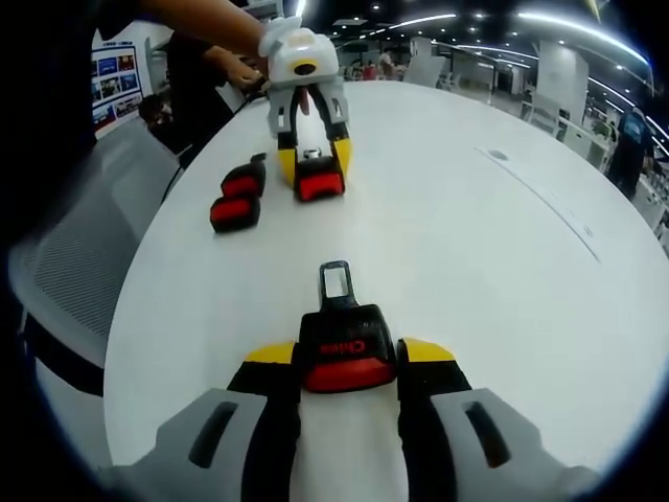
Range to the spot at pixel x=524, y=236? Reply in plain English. The distance between the camera and the spot at pixel x=524, y=236 comes out to 18 cm.
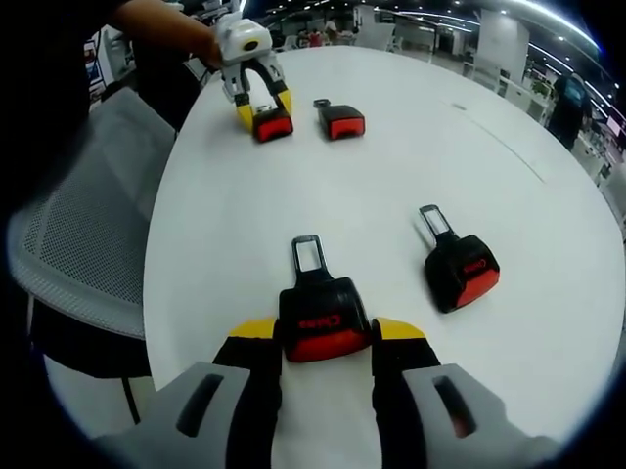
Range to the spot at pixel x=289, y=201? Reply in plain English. The distance between the camera and the spot at pixel x=289, y=201 comes out to 20 cm.
